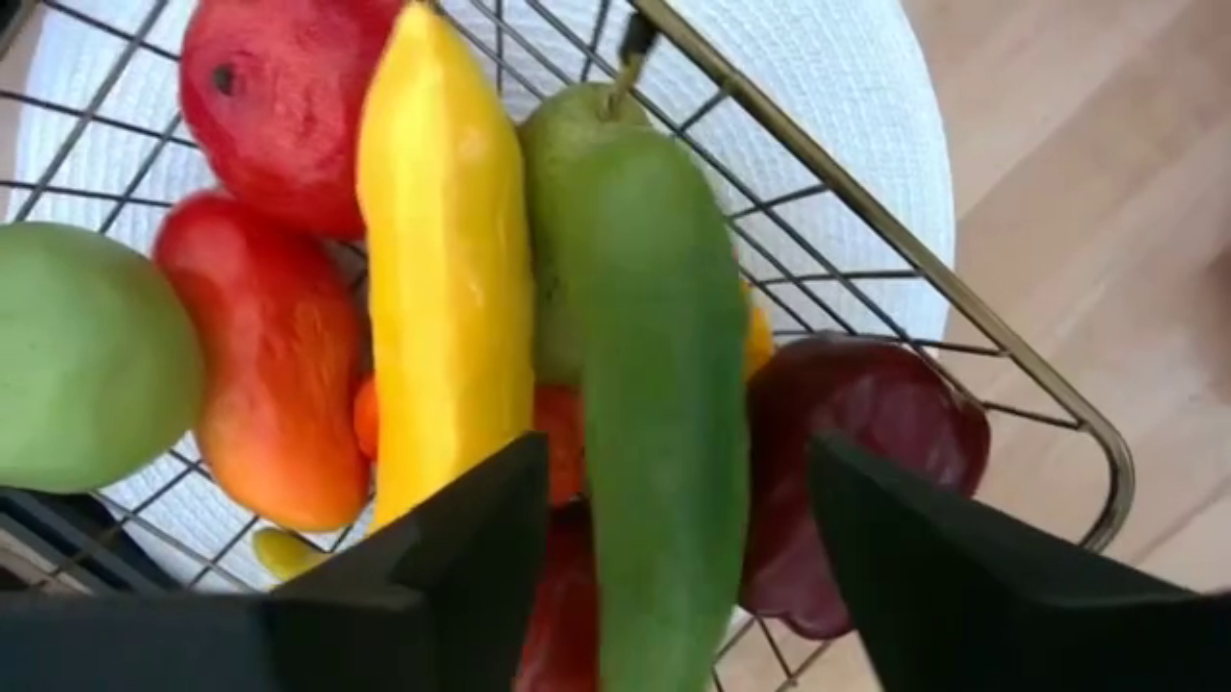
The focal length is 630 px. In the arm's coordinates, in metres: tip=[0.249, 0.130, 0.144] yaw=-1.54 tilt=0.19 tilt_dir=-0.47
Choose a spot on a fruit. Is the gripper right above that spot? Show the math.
Fruit: at (100, 352)
Going straight down, the gripper lands at: (659, 424)
Gap right in the image ≈ -0.133 m
Gap up in the image ≈ 0.011 m
Image right, in the arm's axes = (cos(yaw), sin(yaw)) = (cos(-1.54), sin(-1.54)) = (0.031, -1.000)
Image up, in the arm's axes = (-sin(yaw), cos(yaw)) = (1.000, 0.031)
Move = gap right × image right + gap up × image up = -0.133 × (0.031, -1.000) + 0.011 × (1.000, 0.031) = (0.007, 0.133) m
Goal = tip + move = (0.249, 0.130) + (0.007, 0.133) = (0.256, 0.263) m
Length of the move = √(0.007² + 0.133²) = 0.133 m
Lined up (within 0.02 m)? 0.133 ≥ 0.02, so no
